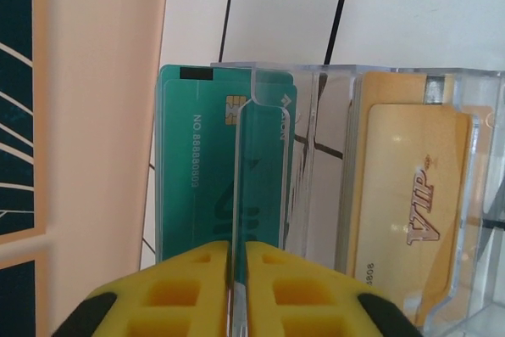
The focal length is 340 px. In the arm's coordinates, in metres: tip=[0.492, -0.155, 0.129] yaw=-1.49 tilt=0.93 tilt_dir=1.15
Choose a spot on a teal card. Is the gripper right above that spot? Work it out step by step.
Teal card: at (197, 176)
Spot straight below the gripper: (412, 192)
Gap right in the image ~ -0.033 m
Gap up in the image ~ 0.018 m
Image right, in the arm's axes = (cos(yaw), sin(yaw)) = (cos(-1.49), sin(-1.49)) = (0.081, -0.997)
Image up, in the arm's axes = (-sin(yaw), cos(yaw)) = (0.997, 0.081)
Move = gap right * image right + gap up * image up = -0.033 * (0.081, -0.997) + 0.018 * (0.997, 0.081) = (0.015, 0.034) m
Target = tip + move = (0.492, -0.155) + (0.015, 0.034) = (0.507, -0.121) m
Distance to move = sqrt(0.015**2 + 0.034**2) = 0.037 m
Lined up (within 0.02 m)? 0.037 >= 0.02, so no
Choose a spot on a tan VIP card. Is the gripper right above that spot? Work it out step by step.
Tan VIP card: at (412, 201)
Spot straight below the gripper: (412, 192)
Gap right in the image ~ 0.021 m
Gap up in the image ~ 0.009 m (measured parallel to the ground, though from here the point appears below the landing spot)
Image right, in the arm's axes = (cos(yaw), sin(yaw)) = (cos(-1.49), sin(-1.49)) = (0.081, -0.997)
Image up, in the arm's axes = (-sin(yaw), cos(yaw)) = (0.997, 0.081)
Move = gap right * image right + gap up * image up = 0.021 * (0.081, -0.997) + 0.009 * (0.997, 0.081) = (0.011, -0.020) m
Target = tip + move = (0.492, -0.155) + (0.011, -0.020) = (0.503, -0.175) m
Distance to move = sqrt(0.011**2 + (-0.020)**2) = 0.023 m
Lined up (within 0.02 m)? 0.023 >= 0.02, so no
